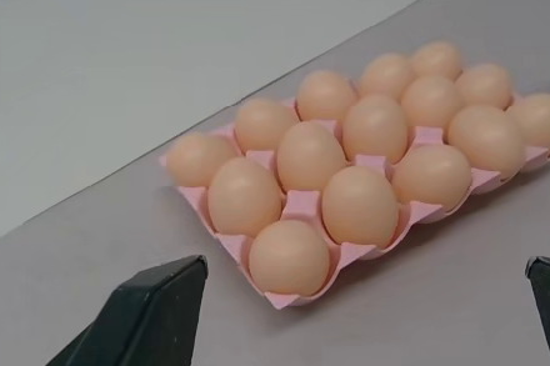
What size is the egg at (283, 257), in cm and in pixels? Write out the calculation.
Physical size ≈ 3.8 cm
Edges: (249, 257), (329, 257)
Size in pixels = 329 − 249 = 80 px
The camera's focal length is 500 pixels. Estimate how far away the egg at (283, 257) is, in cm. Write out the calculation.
Depth = focal length × physical size / size in pixels = 500 × 3.8 / 80 = 23.8 cm
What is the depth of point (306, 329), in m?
0.231
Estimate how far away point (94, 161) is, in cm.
32.4
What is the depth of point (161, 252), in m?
0.267
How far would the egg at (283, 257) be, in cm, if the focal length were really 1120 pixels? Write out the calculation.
Depth = focal length × physical size / size in pixels = 1120 × 3.8 / 80 = 53.2 cm
